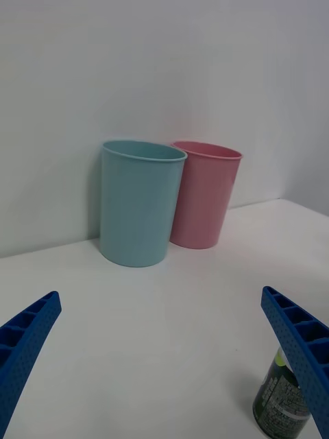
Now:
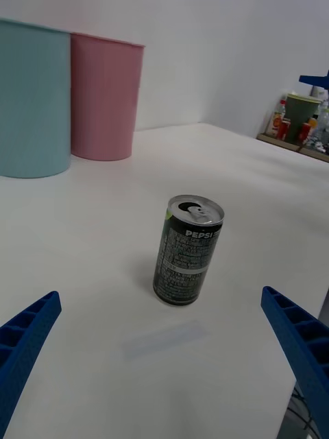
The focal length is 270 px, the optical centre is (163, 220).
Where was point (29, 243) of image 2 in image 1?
[143, 343]
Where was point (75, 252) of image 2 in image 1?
[181, 358]
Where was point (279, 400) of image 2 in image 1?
out of view
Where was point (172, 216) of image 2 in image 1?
[285, 366]
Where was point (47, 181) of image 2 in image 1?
[151, 271]
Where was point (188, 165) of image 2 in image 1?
[272, 256]
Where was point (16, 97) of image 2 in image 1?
[140, 209]
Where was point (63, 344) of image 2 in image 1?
out of view
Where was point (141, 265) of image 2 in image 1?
[239, 382]
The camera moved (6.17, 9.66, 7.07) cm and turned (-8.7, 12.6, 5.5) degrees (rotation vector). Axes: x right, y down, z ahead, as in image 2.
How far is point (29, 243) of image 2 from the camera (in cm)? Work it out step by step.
Same point in image 1: (143, 343)
Lens distortion: small
With the camera's turn undone = (143, 343) rotated by (8.7, -12.6, -5.5) degrees = (94, 304)
Parallax in x = 94 - 29 = 65 px
Pixels from centre = 94 - 163 = -69 px
Depth = (focal length × move right - pixels from centre × move ahead) / parallax = (270 × 6.17 - (-69) × 7.07) / 65 = (1665.9 - (-487.83)) / 65 = 2153.73 / 65 = 33.1 cm
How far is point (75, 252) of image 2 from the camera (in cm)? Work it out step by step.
Same point in image 1: (181, 358)
Lens distortion: small
With the camera's turn undone = (181, 358) rotated by (8.7, -12.6, -5.5) degrees = (133, 311)
Parallax in y = 311 - 252 = 59 px
Pixels from centre = 311 - 220 = 91 px
Depth = (focal length × move down - pixels from centre × move ahead) / parallax = (270 × 9.66 - 91 × 7.07) / 59 = (2608.2 - 643.37) / 59 = 1964.83 / 59 = 33.3 cm
